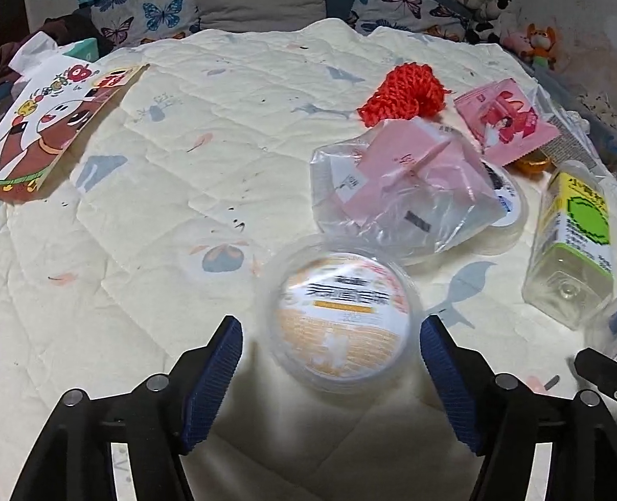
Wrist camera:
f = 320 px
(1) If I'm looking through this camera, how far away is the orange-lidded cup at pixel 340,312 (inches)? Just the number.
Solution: 4.9
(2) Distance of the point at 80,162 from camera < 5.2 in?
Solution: No.
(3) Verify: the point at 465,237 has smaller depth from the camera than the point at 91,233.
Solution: Yes.
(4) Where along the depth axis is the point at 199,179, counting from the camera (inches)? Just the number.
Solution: 8.4
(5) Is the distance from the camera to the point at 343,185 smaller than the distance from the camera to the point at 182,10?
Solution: Yes.
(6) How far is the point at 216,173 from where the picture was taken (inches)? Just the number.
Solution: 8.6
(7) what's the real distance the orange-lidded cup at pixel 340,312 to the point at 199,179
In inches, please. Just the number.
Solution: 5.8
